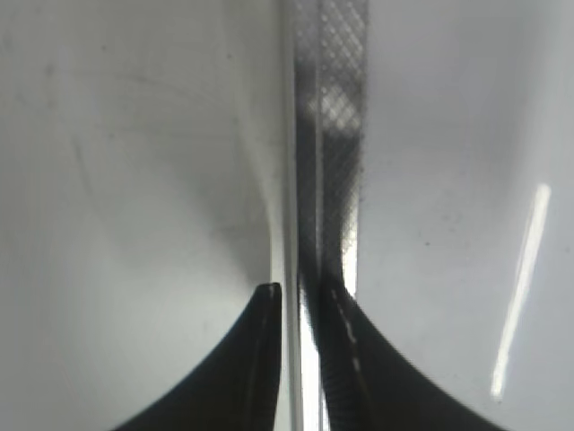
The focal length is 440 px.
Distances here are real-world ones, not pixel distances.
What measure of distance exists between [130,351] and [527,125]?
0.413 ft

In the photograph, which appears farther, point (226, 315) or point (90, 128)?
point (226, 315)

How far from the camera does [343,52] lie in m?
0.09

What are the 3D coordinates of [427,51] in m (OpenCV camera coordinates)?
(0.031, -0.033, 0.098)

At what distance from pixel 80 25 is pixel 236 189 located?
49 mm

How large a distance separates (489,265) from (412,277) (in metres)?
0.03

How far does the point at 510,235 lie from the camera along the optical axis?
0.12 meters

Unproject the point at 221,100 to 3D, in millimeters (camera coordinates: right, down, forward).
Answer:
(-15, -23, 100)

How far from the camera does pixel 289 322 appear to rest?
0.402ft

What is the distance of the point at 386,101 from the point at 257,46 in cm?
3.1

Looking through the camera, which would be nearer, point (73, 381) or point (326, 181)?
point (326, 181)

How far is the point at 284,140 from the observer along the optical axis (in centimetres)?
10.2

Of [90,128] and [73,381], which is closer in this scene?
[90,128]

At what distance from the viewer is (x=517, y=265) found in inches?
5.06

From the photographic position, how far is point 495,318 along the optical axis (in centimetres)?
13.6

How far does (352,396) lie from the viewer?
75mm

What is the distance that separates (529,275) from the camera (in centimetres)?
13.1

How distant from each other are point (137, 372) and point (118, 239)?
45 mm

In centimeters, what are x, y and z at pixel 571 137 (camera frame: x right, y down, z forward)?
(7.5, -1.7, 11.7)

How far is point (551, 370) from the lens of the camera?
5.96 inches
